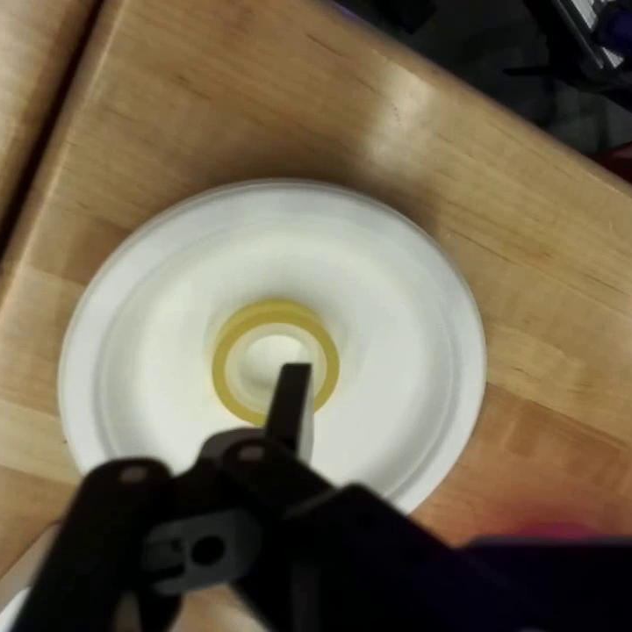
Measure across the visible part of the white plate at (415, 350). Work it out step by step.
Actual span ≈ 14.8 cm
Edges: (73, 313), (485, 361)
Span in the image = √((485 − 73)² + (361 − 313)²) = 415 px
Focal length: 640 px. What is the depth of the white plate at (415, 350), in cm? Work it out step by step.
Depth = focal length × actual span ÷ span in the image = 640 × 14.8 ÷ 415 = 22.8 cm
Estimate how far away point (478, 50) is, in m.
1.201
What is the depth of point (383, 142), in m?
0.235
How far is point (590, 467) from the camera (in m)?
0.314
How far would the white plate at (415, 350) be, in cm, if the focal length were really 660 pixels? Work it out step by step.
Depth = focal length × actual span ÷ span in the image = 660 × 14.8 ÷ 415 = 23.5 cm
